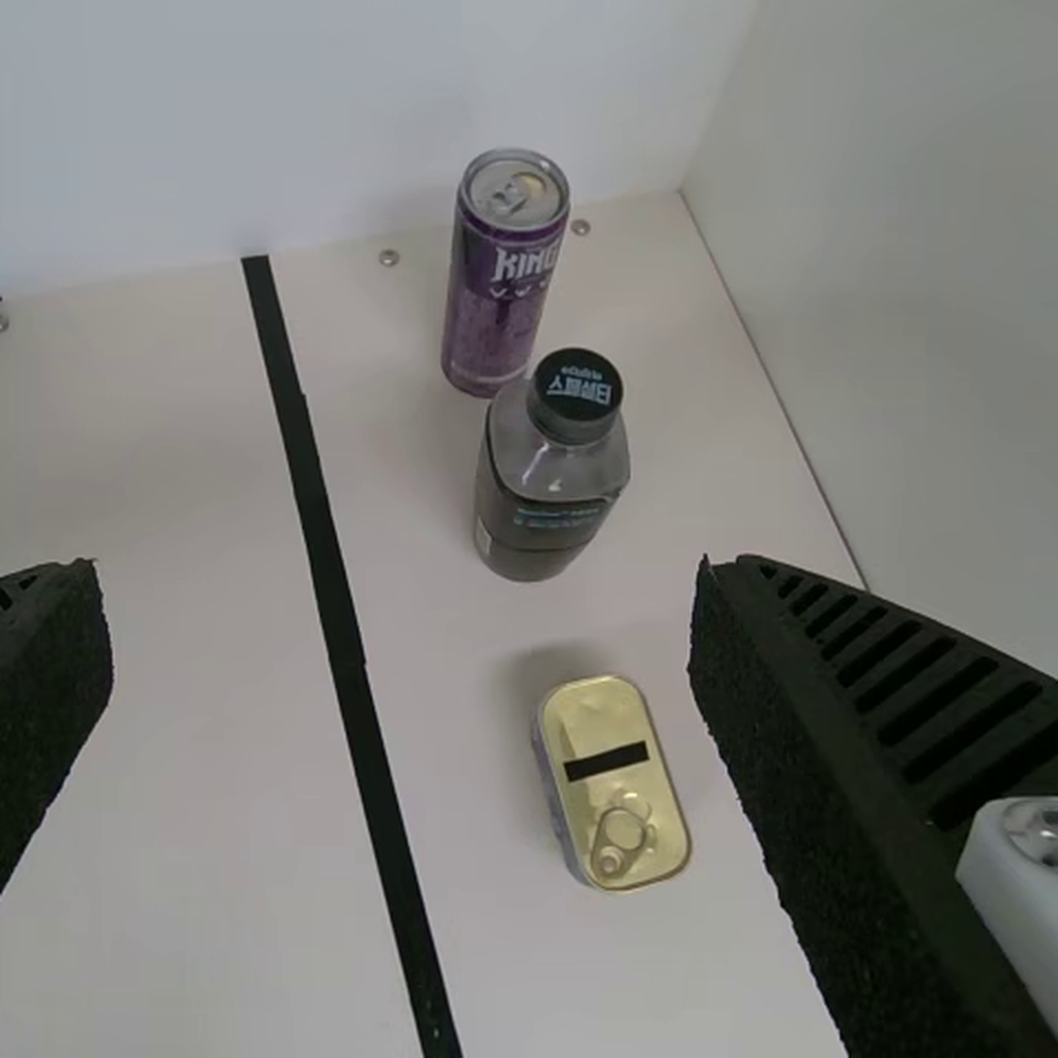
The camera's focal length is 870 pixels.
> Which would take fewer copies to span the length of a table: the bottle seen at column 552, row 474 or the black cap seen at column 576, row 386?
The bottle
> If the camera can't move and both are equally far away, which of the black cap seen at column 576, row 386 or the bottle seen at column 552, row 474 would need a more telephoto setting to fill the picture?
The black cap
